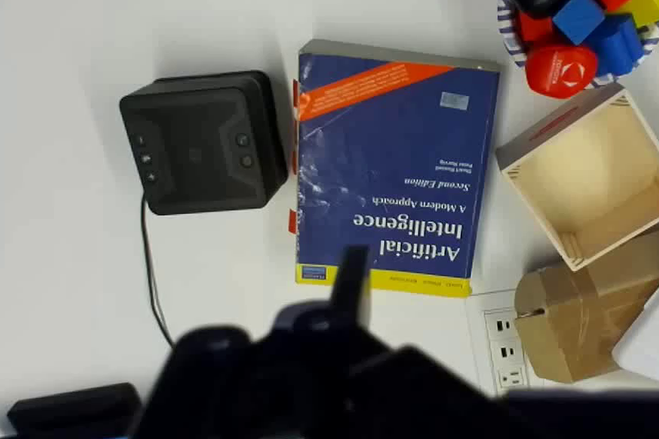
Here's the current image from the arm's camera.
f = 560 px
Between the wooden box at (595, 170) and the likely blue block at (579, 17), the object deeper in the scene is the wooden box.
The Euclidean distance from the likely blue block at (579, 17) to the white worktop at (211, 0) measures thirty-two centimetres.
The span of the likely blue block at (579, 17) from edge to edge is three centimetres.
